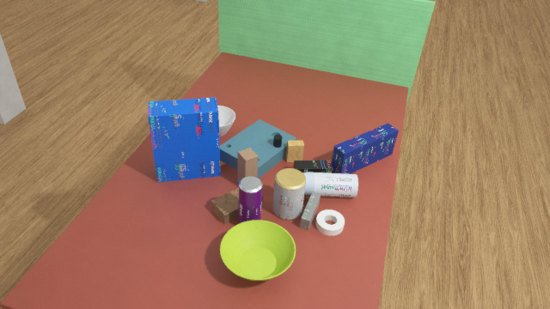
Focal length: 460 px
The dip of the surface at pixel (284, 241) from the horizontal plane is 55°.
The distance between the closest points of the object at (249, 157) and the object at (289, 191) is 7.7 cm.
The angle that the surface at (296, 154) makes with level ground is 90°.
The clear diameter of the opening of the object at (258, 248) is 15.7 cm.
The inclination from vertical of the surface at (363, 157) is 0°.
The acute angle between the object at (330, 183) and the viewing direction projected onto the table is 88°.
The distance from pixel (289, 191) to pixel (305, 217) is 7.9 cm.
